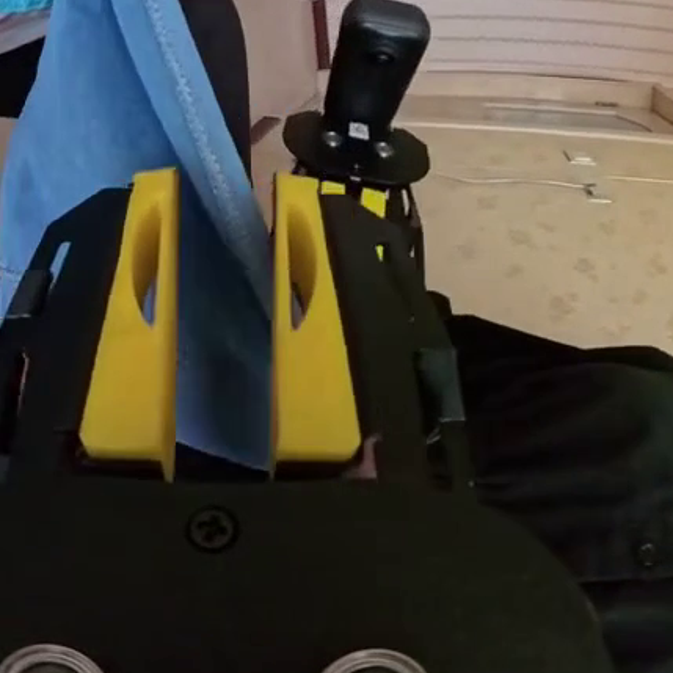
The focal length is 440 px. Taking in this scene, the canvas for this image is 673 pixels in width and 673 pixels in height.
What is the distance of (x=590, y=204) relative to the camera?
150.6 cm

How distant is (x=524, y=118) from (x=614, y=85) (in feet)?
3.607

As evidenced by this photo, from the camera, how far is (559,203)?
4.977 feet

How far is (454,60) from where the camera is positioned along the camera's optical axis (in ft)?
8.785

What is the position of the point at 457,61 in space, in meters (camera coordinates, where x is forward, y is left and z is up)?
(2.683, -0.948, 1.825)

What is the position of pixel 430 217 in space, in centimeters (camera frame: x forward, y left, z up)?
(147.4, -32.9, 38.6)

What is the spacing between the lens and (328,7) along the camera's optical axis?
8.870 feet

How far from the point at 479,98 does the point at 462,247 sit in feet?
6.533

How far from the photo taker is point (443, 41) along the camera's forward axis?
2.577 m

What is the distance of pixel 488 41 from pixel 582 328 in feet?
7.958

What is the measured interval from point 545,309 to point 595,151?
47.43 inches

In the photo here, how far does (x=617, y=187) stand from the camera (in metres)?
1.583

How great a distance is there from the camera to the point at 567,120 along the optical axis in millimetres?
2275

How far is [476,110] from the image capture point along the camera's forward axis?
2370 mm

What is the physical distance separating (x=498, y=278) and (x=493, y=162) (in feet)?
2.583

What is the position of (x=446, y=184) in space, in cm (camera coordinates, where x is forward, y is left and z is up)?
(164.2, -44.2, 55.8)

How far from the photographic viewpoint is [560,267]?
1272 mm
